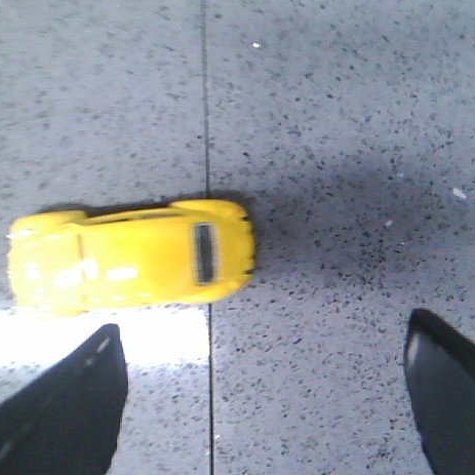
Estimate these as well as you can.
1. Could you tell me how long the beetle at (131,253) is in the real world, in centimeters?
around 10.2 centimeters
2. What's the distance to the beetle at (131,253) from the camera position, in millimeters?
around 202 millimeters
